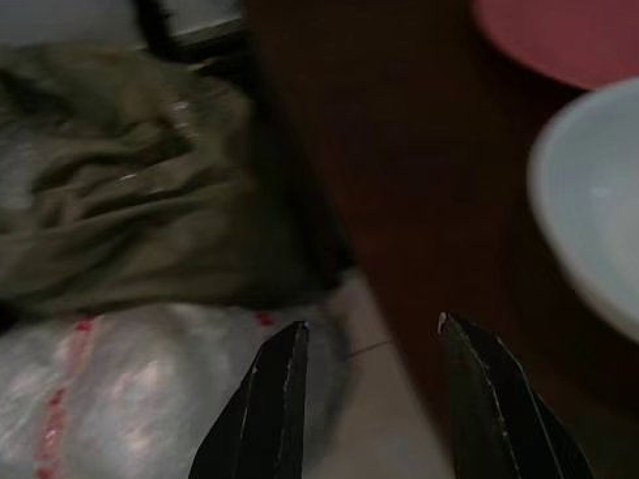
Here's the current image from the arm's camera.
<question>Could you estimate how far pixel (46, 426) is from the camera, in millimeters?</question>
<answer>686 millimeters</answer>
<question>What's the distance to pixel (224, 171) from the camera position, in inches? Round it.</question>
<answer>30 inches</answer>
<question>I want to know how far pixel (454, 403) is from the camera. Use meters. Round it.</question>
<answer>0.10 meters</answer>
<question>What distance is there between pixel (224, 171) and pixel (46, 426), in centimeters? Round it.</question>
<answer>41 centimeters</answer>
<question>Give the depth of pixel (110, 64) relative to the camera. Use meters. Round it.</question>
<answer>0.85 meters</answer>
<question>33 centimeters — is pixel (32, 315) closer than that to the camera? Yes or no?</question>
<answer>no</answer>
